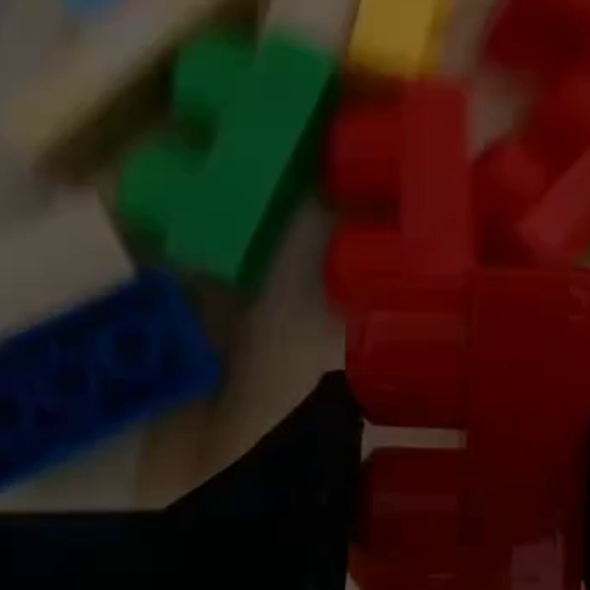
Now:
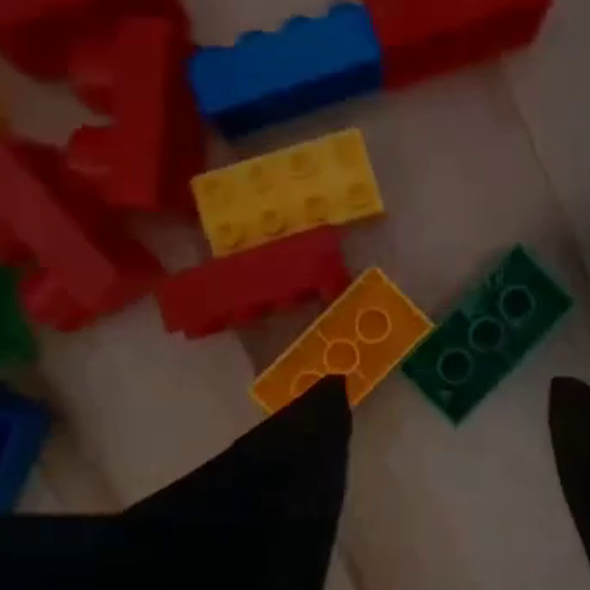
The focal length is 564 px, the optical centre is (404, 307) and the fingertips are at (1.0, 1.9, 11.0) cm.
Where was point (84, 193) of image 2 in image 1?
[496, 200]
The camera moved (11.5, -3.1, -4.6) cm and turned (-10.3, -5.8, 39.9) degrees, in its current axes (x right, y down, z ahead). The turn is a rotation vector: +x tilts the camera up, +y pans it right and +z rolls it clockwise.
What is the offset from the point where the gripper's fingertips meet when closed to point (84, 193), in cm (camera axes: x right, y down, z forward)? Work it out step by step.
Match in image 1: (496, 200)
Lens distortion: small
With the camera's turn undone = (496, 200) rotated by (10.3, 5.8, -39.9) degrees = (425, 38)
Disparity in x = 425 - 84 = 341 px
Pixels from centre = 425 - 404 = 21 px
Depth = (focal length * move right - pixels from centre * move ahead) / disparity = (564 * 11.5 - 21 * (-4.6)) / 341 = (6486 - (-96.6)) / 341 = 6582.6 / 341 = 19.3 cm
Right of the camera = (x - centre x) * depth / focal length = (84 - 404) * 19.3 / 564 = -11.0 cm
Down from the camera = (y - centre y) * depth / focal length = (193 - 307) * 19.3 / 564 = -3.9 cm
Offset = (right, down, depth) - fingertips = (-11.0, -3.9, 19.3) - (1.0, 1.9, 11.0) = (-12.0, -5.8, 8.3) cm
If I closed now, would that point be between the fingertips? no
